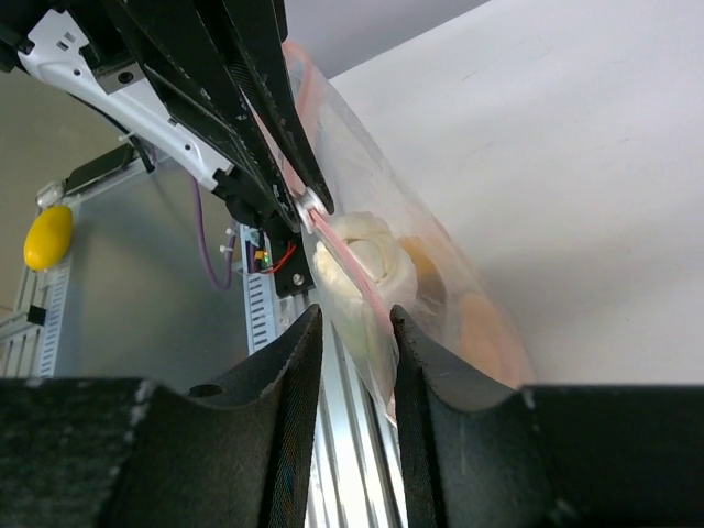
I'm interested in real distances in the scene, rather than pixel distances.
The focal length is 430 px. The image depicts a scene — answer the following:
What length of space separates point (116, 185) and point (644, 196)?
2.663 feet

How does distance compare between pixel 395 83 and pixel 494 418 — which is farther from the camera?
pixel 395 83

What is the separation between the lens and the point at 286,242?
55.3 centimetres

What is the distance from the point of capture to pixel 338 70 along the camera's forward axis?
0.724 m

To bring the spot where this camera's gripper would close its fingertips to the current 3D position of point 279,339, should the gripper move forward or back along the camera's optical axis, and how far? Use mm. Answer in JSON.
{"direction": "back", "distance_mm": 37}

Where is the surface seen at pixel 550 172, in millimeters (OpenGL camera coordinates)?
(215, 105, -475)

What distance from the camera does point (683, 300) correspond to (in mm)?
375

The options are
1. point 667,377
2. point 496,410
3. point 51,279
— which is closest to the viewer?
point 496,410

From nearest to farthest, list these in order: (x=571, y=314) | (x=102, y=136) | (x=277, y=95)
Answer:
(x=277, y=95) → (x=571, y=314) → (x=102, y=136)

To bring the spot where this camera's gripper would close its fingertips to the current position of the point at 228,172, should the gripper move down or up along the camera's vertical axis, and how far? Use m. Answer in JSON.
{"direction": "up", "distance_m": 0.114}

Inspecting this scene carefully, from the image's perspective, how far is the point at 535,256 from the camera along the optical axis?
44.3 centimetres

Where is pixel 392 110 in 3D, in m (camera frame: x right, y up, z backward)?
(0.050, 0.220, -0.606)

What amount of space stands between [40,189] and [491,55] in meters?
0.900

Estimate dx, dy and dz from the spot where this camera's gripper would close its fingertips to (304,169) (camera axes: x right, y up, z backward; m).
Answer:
(-0.019, 0.053, -0.012)

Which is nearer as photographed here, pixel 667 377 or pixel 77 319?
pixel 667 377

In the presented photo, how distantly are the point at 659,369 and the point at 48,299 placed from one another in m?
0.845

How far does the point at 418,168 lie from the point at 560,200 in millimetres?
174

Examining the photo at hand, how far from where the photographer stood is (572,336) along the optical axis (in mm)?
398

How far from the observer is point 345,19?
2.148 ft

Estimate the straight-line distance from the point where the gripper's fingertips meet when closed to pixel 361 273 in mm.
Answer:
20

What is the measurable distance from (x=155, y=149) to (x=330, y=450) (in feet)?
2.034

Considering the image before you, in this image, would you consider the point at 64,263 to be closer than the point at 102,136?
Yes

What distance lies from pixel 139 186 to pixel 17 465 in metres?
0.819

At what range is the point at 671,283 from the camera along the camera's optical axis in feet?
1.261

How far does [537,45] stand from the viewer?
556 millimetres

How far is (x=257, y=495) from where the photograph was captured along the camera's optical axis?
2.51 inches

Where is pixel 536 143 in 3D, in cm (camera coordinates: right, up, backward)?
(20.8, 14.3, -49.7)
